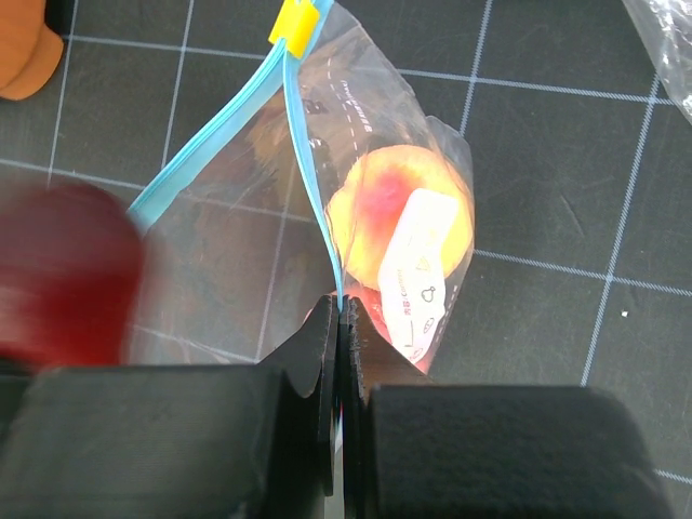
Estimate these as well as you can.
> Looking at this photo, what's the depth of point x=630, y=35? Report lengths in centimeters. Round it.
25
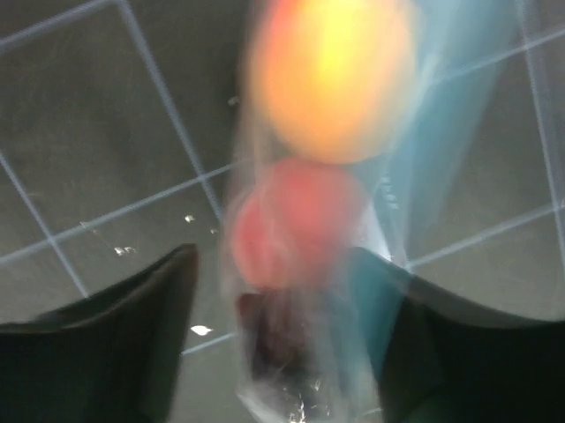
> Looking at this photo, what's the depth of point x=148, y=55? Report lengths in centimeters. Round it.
19
